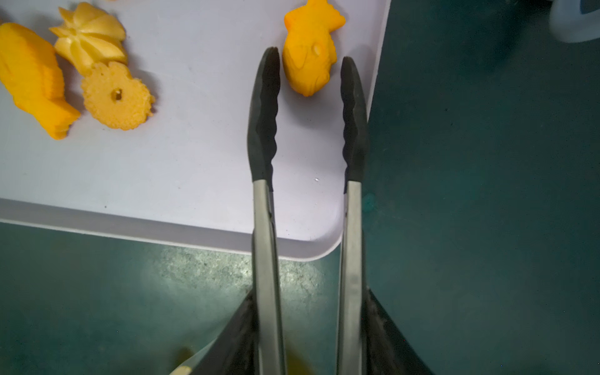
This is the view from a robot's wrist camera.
> I need to know: is the green counter at pixel (487, 194) over 10 inches from the camera? Yes or no?
no
> How far off is the spot at pixel (399, 176) from whoever took this picture?
approx. 6.9 inches
> distance from camera to the fish-shaped cookie at pixel (308, 55)?
approx. 5.4 inches
> What is the depth value of the lilac tray at pixel (194, 168)?
approx. 6.5 inches
> Check: the spot at pixel (446, 332) nearer than 4.9 inches to camera? Yes or no?
no
> What's the camera depth reading for the spot at pixel (450, 93)?
approx. 6.5 inches
